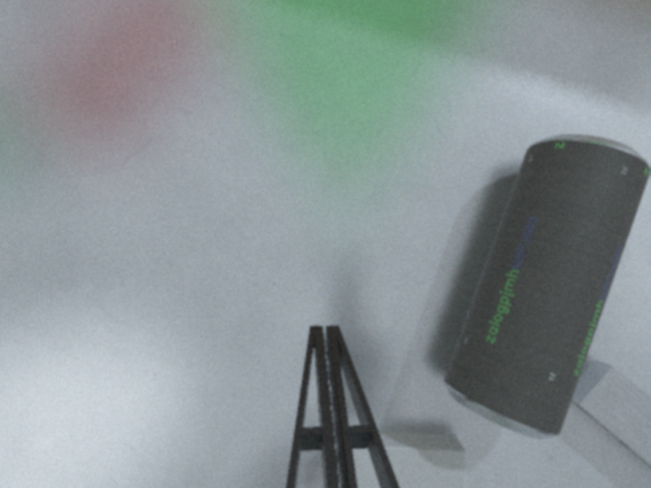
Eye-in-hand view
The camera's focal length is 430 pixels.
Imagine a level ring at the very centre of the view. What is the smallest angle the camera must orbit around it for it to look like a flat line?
86 degrees

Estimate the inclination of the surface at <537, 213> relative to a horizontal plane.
47 degrees

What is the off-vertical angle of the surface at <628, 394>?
90 degrees

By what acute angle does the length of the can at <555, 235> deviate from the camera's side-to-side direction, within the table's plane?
69 degrees

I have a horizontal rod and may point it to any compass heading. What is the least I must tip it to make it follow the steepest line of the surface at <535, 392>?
2 degrees

